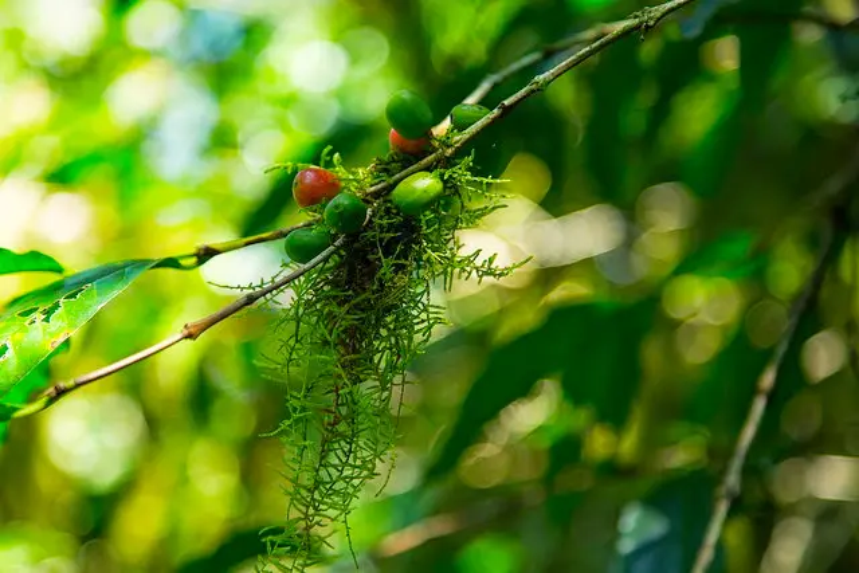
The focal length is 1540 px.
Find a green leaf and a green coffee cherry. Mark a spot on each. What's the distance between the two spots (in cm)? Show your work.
Green leaf: pixel (564, 357), depth ≈ 69.0 cm
Green coffee cherry: pixel (418, 192), depth ≈ 43.5 cm
Difference across the image ≈ 8.6 cm
Depth difference = 69.0 - 43.5 = 25.5 cm
Distance = √(difference across the image² + depth difference²) = √(8.6² + 25.5²) = 26.9 cm
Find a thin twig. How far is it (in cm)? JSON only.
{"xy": [179, 337], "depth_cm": 41.4}
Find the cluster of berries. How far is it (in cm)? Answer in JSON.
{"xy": [403, 195], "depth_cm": 43.8}
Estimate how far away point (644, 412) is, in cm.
87.7
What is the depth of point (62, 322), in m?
0.437
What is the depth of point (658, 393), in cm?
89.4
